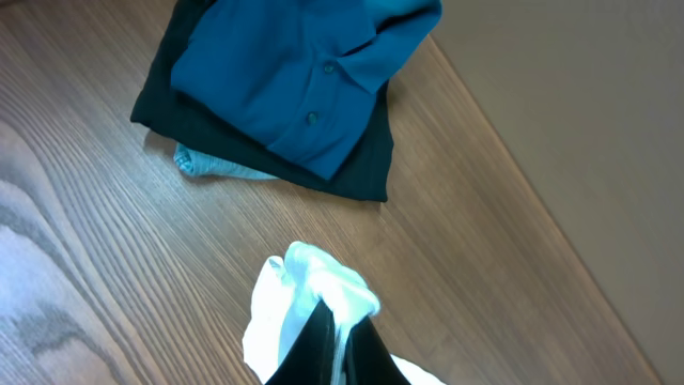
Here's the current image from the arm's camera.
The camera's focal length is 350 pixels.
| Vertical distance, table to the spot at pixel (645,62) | 22 centimetres |
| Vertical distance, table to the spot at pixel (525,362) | 0 centimetres |
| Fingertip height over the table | 34 centimetres |
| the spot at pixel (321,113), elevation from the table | 10 centimetres |
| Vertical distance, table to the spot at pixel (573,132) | 11 centimetres |
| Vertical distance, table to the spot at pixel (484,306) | 0 centimetres |
